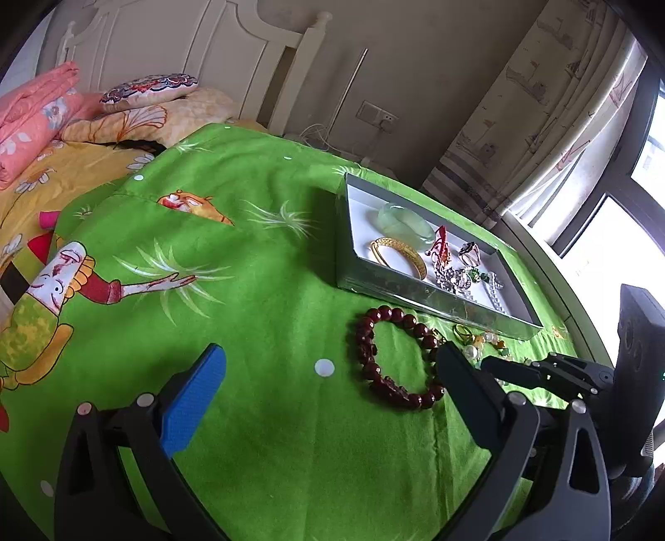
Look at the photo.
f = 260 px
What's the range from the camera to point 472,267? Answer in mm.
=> 321
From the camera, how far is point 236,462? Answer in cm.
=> 8.9
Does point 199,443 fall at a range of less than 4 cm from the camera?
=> No
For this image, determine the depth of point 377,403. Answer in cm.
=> 14.0
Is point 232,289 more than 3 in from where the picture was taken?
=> Yes
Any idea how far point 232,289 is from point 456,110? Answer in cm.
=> 121.0
